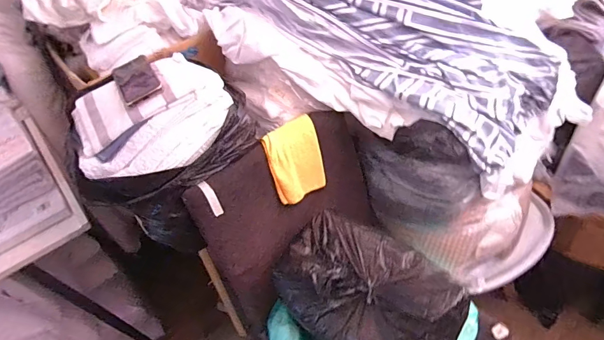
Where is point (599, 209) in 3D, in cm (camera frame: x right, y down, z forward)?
(84.8, 11.1, 108.5)

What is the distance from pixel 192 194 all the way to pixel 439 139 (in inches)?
20.75

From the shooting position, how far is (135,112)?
0.692 metres

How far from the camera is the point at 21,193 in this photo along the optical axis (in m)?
0.856

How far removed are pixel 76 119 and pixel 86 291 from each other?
0.668 metres

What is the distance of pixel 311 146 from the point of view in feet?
2.813

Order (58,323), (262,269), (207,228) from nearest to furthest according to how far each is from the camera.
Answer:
1. (207,228)
2. (262,269)
3. (58,323)

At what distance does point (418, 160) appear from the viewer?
847mm

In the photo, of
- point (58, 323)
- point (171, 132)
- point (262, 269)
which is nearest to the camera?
point (171, 132)

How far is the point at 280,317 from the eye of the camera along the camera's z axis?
0.879 metres

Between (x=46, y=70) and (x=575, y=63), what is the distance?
1469 millimetres

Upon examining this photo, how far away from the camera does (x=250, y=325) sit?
4.353 ft

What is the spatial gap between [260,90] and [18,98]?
2.050ft

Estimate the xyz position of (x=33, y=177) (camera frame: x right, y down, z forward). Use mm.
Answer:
(-622, 17, 859)

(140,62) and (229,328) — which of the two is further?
(229,328)

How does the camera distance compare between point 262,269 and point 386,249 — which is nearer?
point 386,249

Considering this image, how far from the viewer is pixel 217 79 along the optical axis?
74.7cm

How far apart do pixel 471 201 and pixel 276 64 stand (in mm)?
550

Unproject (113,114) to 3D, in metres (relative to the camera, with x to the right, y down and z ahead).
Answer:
(-0.355, -0.104, 0.698)

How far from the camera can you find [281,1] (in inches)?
32.67

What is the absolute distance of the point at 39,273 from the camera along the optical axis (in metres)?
1.027

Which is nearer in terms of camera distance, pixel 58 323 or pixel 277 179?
pixel 277 179

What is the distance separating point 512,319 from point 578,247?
315 millimetres
